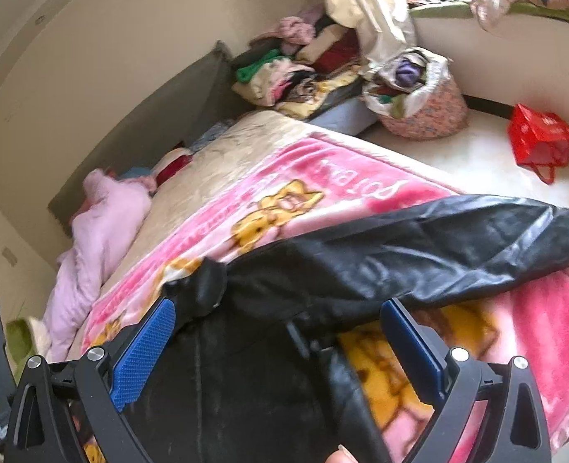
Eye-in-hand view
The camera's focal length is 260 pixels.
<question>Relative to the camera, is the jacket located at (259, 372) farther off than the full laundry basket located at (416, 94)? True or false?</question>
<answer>False.</answer>
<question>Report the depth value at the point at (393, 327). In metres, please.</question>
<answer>0.098 metres.</answer>
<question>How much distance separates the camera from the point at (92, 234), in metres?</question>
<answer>0.871 metres.</answer>
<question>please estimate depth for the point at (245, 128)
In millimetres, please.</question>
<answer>1370 millimetres.</answer>
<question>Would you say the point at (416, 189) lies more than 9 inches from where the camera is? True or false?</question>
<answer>True.</answer>
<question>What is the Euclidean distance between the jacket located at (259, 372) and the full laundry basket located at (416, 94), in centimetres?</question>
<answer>131.8 centimetres.</answer>
